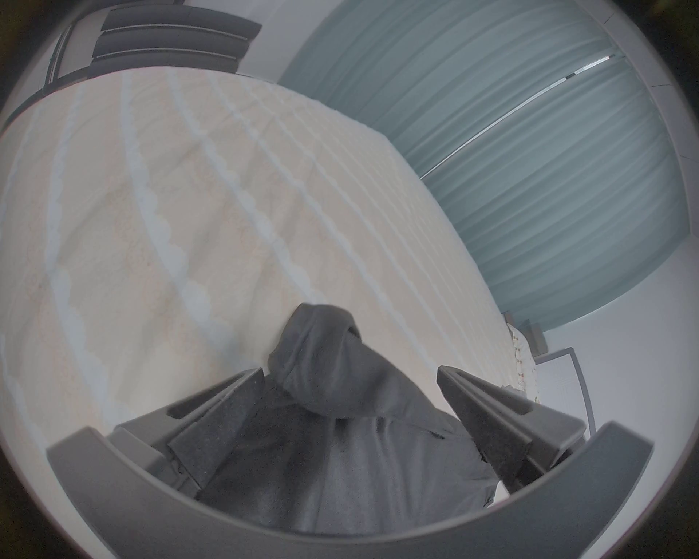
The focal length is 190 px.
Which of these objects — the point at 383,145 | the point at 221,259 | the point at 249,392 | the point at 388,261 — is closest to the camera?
the point at 249,392

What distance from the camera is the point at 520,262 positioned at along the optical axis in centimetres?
107.3

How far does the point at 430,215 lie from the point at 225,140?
24.87 inches

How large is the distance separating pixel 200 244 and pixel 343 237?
0.145 metres

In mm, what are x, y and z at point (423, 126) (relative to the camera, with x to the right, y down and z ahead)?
(505, -1017, 992)

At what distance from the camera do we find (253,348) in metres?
0.108

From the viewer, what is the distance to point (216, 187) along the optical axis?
13.2cm

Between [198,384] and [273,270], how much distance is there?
93 millimetres

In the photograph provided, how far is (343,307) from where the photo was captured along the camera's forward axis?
0.171 metres

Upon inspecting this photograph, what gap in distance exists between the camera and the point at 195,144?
0.129 m

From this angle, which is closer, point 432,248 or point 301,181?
point 301,181

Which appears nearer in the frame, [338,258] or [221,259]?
[221,259]

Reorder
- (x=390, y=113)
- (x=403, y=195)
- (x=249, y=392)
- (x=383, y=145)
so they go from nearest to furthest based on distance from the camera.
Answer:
(x=249, y=392)
(x=403, y=195)
(x=383, y=145)
(x=390, y=113)

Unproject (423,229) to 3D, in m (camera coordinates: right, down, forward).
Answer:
(0.199, -0.130, 0.468)

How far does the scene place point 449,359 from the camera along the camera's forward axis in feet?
0.868

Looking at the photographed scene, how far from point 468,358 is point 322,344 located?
341mm

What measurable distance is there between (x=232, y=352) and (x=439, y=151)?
1.457 metres

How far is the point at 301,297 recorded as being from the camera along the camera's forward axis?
0.147m

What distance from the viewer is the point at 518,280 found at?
3.713 ft

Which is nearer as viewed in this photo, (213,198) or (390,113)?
(213,198)

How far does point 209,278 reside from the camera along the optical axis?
106mm

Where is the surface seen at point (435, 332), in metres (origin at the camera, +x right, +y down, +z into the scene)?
(0.133, 0.082, 0.267)

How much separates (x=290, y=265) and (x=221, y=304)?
0.207ft
